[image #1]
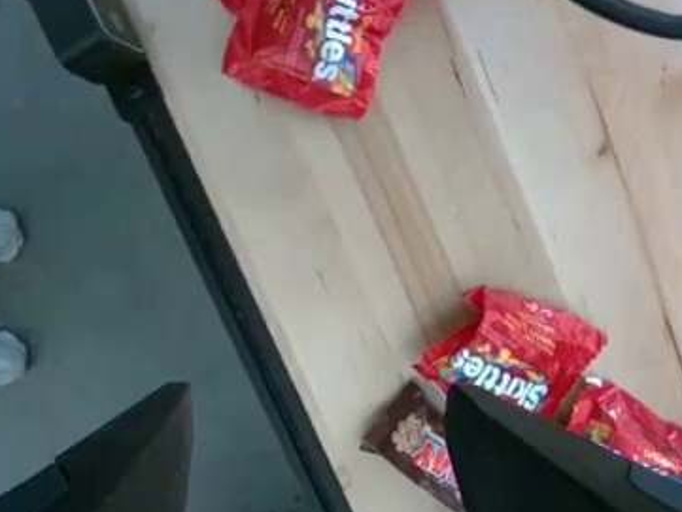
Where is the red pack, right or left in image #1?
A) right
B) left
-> A) right
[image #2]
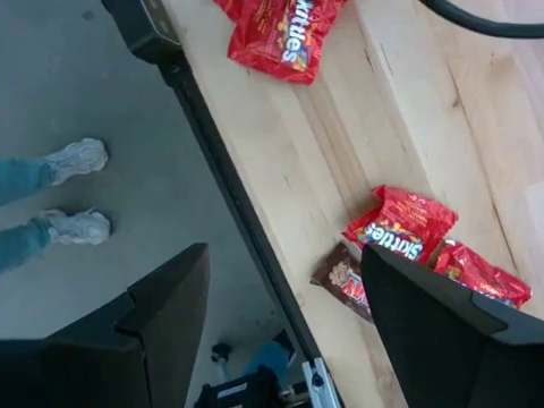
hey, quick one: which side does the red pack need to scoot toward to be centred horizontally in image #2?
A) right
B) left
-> B) left
